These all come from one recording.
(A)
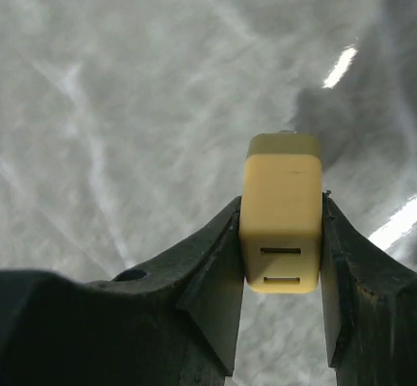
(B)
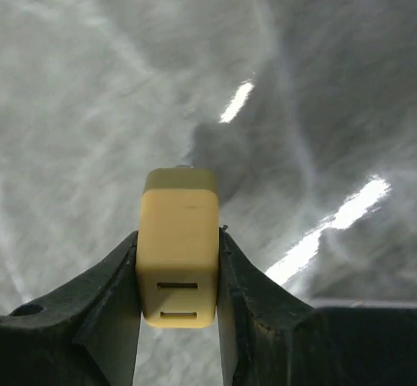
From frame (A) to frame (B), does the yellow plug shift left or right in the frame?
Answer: left
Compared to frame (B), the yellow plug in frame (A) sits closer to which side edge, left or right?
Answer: right
